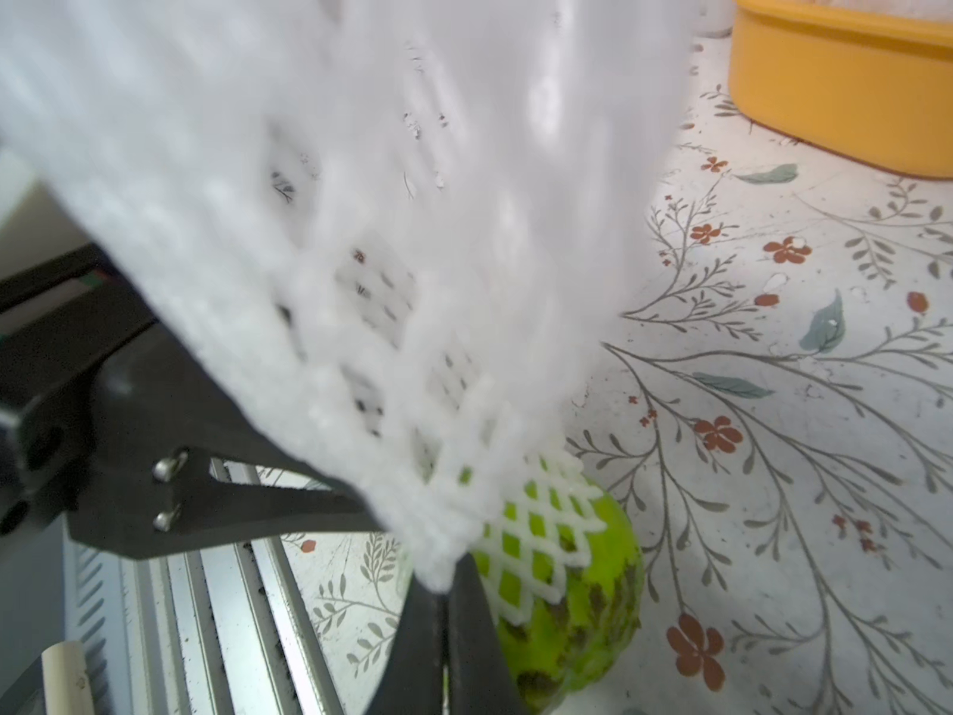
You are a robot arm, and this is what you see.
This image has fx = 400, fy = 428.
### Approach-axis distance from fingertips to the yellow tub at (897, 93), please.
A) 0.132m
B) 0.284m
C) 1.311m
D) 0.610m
A

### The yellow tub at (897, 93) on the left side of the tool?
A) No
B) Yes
A

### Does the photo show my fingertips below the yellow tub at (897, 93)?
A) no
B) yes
B

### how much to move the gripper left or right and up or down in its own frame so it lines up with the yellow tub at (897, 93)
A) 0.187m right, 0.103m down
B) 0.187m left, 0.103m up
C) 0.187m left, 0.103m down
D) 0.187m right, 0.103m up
D

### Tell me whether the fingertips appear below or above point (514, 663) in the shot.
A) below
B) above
B

